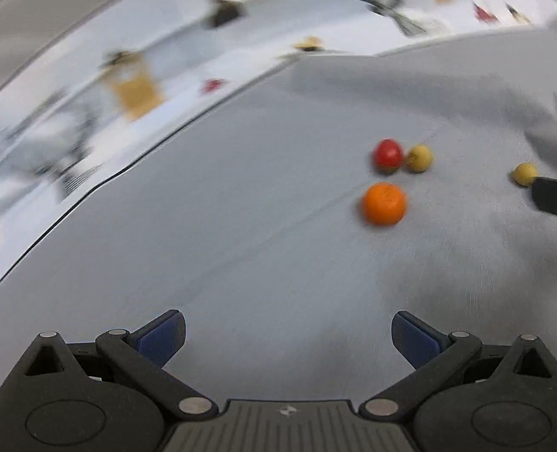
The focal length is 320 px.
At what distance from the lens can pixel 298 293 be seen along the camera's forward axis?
9.70 inches

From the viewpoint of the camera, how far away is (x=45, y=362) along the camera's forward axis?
0.071 m

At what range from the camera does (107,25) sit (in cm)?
33.4

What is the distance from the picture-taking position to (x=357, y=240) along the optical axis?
0.262 meters

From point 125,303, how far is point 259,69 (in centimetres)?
33.0

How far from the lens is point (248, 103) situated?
38.1 cm

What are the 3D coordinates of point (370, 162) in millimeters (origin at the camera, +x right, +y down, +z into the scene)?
(92, -64, 307)

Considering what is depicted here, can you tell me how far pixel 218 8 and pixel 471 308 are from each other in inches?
19.15

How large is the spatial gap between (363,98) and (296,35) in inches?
8.01

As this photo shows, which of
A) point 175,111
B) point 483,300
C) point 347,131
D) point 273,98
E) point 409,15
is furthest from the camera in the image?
point 409,15

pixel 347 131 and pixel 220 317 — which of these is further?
pixel 347 131

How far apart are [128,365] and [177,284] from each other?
20.6 centimetres

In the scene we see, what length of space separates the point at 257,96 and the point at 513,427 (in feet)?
1.334

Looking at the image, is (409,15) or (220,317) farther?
(409,15)

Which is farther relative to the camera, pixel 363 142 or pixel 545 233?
pixel 363 142

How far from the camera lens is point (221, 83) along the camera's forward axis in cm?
42.0

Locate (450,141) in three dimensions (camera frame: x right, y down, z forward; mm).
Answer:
(186, -94, 302)

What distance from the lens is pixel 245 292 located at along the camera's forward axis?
25.6cm

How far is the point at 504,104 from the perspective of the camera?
11.00 inches

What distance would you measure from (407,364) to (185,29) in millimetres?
488

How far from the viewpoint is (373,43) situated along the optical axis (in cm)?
44.4

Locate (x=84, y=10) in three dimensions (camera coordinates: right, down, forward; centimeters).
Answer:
(-27.3, -30.1, 30.4)

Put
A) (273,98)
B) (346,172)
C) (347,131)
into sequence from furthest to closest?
(273,98)
(347,131)
(346,172)
